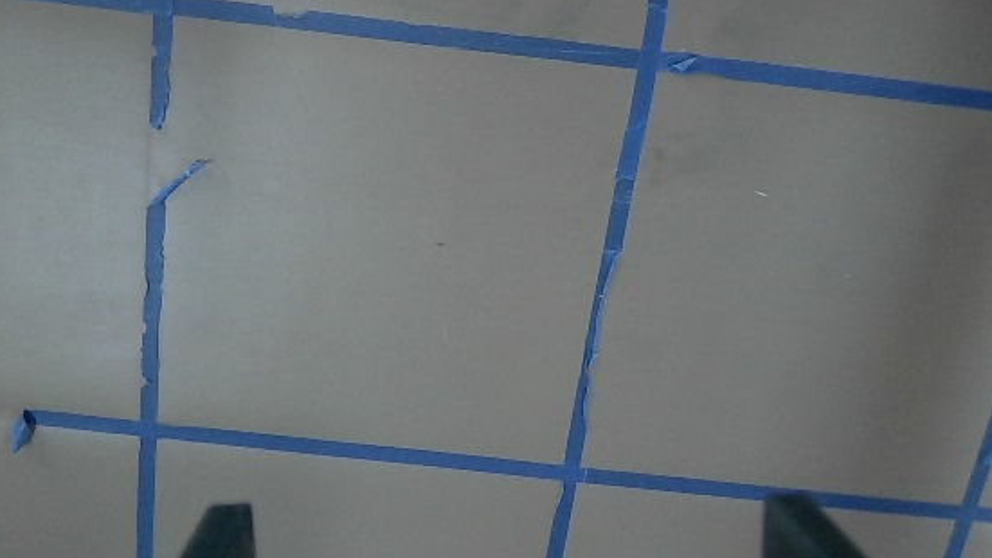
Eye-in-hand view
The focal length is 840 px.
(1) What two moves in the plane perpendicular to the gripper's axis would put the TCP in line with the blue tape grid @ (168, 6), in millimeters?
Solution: 148 millimeters to the left / 135 millimeters up
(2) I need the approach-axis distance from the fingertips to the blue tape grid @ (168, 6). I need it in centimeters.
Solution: 26.4 centimeters
